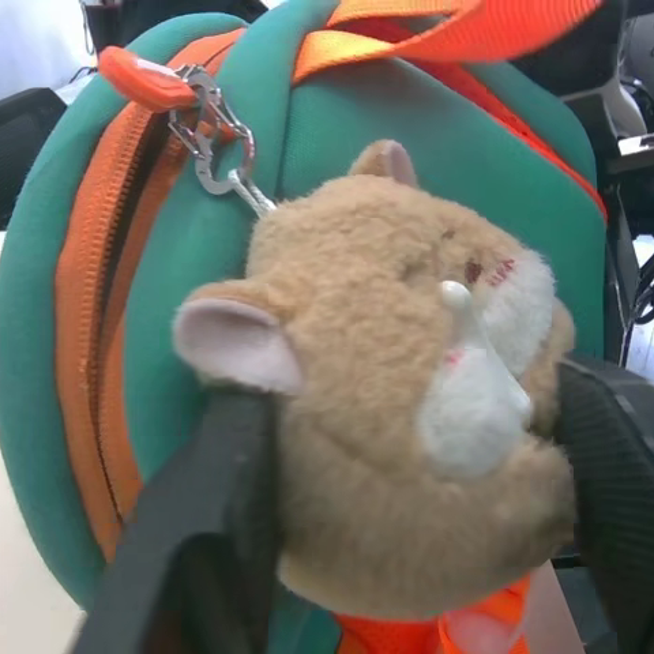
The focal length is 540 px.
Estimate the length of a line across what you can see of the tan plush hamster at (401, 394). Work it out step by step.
Real span ≈ 7.0 cm
Endpoints: (310, 194), (492, 593)
Span in pixels = √((492 - 310)² + (593 - 194)²) = 439 px
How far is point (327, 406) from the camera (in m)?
0.075
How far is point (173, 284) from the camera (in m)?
0.093
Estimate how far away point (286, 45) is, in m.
0.115
